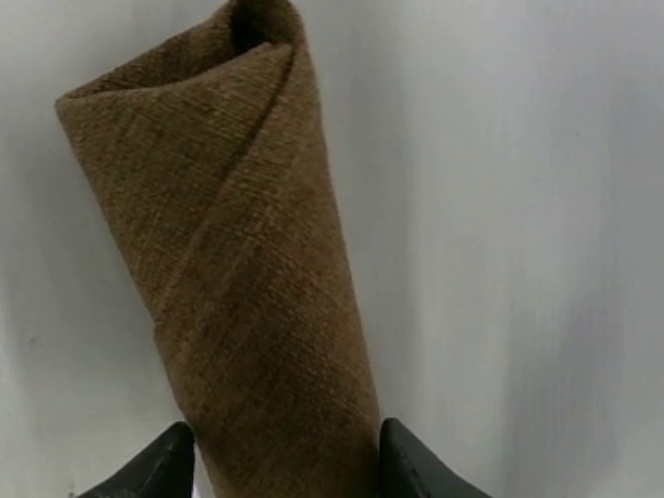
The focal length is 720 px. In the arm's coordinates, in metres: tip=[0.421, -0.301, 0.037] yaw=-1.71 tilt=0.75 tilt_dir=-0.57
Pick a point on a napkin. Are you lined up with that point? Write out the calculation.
Napkin: at (241, 228)
Spot straight below the gripper: (279, 430)
Gap right in the picture ≈ -0.011 m
Gap up in the picture ≈ 0.042 m
Picture right, in the arm's axes = (cos(yaw), sin(yaw)) = (cos(-1.71), sin(-1.71)) = (-0.139, -0.990)
Picture up, in the arm's axes = (-sin(yaw), cos(yaw)) = (0.990, -0.139)
Move = gap right × picture right + gap up × picture up = -0.011 × (-0.139, -0.990) + 0.042 × (0.990, -0.139) = (0.043, 0.005) m
Target = tip + move = (0.421, -0.301) + (0.043, 0.005) = (0.464, -0.296) m
Length of the move = √(0.043² + 0.005²) = 0.043 m
Lined up (within 0.02 m)? 0.043 ≥ 0.02, so no
